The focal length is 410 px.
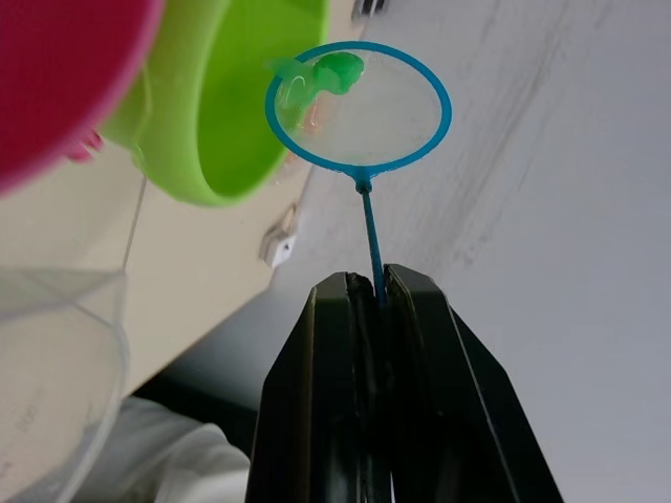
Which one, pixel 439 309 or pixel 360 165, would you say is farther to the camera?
pixel 360 165

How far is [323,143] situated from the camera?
6.34 inches

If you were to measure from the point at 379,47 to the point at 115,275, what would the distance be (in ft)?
0.827

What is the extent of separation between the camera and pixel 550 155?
54.6cm

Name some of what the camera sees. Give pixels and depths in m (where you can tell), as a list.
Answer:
- net [359, 108]
- green fish [326, 75]: 0.176 m

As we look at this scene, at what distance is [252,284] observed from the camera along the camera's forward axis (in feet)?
1.994

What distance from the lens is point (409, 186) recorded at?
0.596m

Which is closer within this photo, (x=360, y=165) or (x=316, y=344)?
(x=316, y=344)

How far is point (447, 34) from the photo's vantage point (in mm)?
529

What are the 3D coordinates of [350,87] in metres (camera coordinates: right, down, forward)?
(0.007, -0.071, 0.181)

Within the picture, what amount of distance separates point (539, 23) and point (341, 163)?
0.498 m

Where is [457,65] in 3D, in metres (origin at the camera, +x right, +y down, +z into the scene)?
(0.162, -0.243, 0.540)

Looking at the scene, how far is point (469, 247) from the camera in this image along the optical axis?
1.973ft

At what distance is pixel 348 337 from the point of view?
0.066 m

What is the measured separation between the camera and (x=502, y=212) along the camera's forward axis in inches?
22.77

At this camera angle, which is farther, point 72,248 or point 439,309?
point 72,248

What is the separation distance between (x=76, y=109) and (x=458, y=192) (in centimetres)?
53.3
